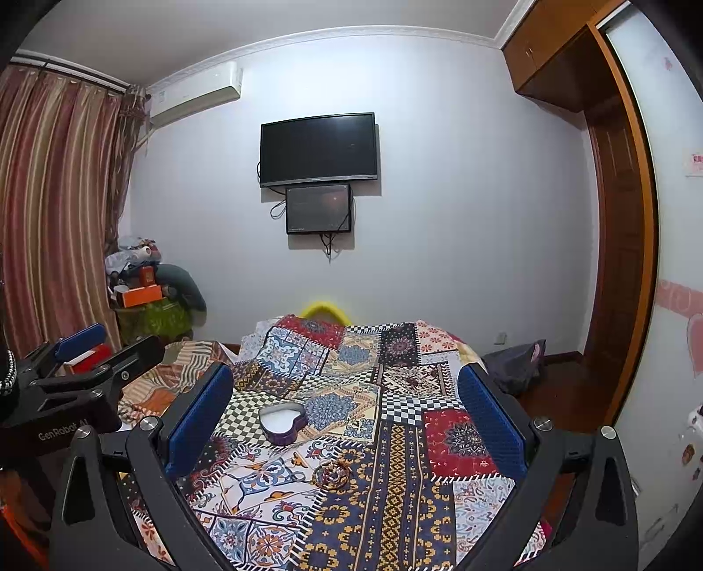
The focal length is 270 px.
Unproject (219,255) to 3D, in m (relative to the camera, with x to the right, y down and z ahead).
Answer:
(-0.863, -0.243, 1.755)

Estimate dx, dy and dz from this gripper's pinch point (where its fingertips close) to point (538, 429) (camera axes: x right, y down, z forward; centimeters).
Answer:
(6.3, 0.9, -6.7)

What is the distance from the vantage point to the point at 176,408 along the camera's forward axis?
0.074m

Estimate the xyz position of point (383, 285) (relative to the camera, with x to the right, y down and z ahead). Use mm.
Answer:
(256, -33, 1674)

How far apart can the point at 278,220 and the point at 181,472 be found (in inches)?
67.73

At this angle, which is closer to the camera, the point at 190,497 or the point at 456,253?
the point at 190,497

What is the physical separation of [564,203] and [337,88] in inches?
69.98

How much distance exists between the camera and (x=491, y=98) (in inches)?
51.64

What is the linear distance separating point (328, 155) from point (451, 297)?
116.2cm

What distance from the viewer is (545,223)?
4.740ft

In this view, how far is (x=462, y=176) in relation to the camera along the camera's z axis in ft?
4.828

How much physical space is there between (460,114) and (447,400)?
1.714m

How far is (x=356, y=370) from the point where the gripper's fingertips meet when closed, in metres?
0.700

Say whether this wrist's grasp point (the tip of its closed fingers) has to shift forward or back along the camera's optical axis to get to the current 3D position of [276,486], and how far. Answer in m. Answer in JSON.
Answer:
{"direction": "forward", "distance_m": 0.175}

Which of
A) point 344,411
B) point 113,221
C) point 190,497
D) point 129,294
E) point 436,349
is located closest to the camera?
point 190,497

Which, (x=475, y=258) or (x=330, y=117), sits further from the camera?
(x=475, y=258)

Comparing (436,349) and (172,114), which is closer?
(436,349)

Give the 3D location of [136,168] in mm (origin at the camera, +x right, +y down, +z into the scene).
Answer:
(-1812, -1077, 1700)

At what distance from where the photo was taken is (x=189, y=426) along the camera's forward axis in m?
0.072

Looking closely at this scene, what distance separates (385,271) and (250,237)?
0.909m

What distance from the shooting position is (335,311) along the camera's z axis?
5.622 ft

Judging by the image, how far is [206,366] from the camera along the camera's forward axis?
3.632 feet

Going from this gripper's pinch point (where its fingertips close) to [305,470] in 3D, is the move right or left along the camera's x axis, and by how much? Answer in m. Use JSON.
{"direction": "left", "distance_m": 0.058}

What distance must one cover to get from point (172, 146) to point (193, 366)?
1733mm

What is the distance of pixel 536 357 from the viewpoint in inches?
52.15

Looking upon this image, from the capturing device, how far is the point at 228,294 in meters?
1.806

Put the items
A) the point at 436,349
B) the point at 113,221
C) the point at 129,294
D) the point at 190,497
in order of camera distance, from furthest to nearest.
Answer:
1. the point at 113,221
2. the point at 129,294
3. the point at 436,349
4. the point at 190,497
